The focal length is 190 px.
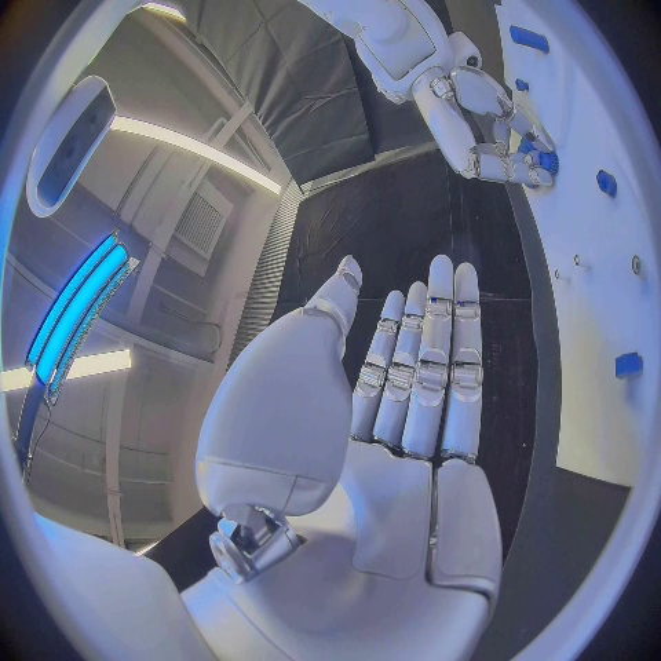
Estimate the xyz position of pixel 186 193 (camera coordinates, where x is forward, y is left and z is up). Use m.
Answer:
(1.156, 1.290, 0.971)

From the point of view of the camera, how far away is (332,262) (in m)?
1.00

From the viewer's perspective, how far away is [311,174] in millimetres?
1196

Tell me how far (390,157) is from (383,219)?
19.19 inches

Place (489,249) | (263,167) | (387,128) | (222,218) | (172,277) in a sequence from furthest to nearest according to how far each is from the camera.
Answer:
(263,167) > (222,218) > (172,277) > (387,128) > (489,249)

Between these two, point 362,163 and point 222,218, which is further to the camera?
point 222,218

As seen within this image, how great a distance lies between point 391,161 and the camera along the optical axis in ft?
3.24

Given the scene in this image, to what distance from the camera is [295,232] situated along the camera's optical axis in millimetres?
1322

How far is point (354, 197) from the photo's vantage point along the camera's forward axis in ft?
3.48

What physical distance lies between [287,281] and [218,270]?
35.26 inches

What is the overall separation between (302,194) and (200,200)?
1.00m

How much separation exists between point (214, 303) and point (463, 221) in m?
1.91

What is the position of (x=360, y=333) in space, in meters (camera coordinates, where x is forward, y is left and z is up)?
(0.779, -0.106, -0.005)

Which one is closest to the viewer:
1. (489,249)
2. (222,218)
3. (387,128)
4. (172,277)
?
(489,249)

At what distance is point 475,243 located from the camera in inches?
23.99

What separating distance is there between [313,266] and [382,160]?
2.497 feet

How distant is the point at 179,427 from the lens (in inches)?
49.44

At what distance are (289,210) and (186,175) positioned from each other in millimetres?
991

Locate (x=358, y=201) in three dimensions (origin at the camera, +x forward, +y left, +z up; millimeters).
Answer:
(1029, -146, 637)

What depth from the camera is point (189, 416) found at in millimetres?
1322

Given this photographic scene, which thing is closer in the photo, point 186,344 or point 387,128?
point 387,128

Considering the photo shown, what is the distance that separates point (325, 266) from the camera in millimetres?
1029

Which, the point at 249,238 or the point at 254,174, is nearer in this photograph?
the point at 254,174
